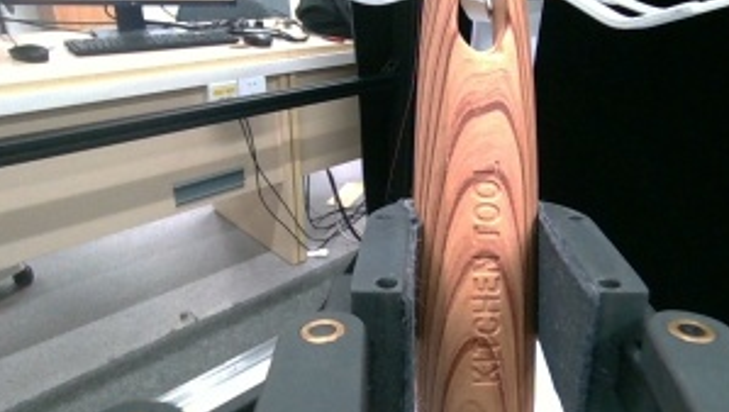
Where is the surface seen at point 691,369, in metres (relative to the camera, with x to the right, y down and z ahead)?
(0.039, 0.020, 0.059)

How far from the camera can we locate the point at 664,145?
1013mm

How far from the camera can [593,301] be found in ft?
0.242

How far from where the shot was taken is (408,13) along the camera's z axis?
1328 millimetres

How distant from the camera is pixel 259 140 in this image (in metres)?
1.633

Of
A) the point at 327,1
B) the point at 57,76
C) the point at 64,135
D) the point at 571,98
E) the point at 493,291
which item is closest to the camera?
the point at 493,291

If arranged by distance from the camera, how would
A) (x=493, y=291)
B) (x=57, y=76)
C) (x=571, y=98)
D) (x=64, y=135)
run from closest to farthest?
(x=493, y=291), (x=64, y=135), (x=571, y=98), (x=57, y=76)

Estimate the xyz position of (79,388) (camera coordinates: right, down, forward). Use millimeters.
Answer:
(-713, 462, 1396)

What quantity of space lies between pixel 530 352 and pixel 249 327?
1.573 m

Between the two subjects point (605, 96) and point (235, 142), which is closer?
point (605, 96)

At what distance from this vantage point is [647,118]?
102.0 cm

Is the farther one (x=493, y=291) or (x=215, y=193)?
(x=215, y=193)

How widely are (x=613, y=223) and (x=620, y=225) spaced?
17 mm

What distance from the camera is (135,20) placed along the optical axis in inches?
66.73

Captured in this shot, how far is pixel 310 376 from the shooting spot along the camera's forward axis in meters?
0.062

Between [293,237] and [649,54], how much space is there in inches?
48.20

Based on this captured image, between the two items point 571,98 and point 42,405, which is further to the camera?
point 42,405

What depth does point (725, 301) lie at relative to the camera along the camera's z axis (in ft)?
3.370

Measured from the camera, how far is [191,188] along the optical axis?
1549mm

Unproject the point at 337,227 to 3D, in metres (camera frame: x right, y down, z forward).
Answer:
(-0.096, 0.085, 2.028)

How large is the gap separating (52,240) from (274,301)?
618mm

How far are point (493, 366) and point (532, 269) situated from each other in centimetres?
2.0

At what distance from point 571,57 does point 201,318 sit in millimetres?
1253
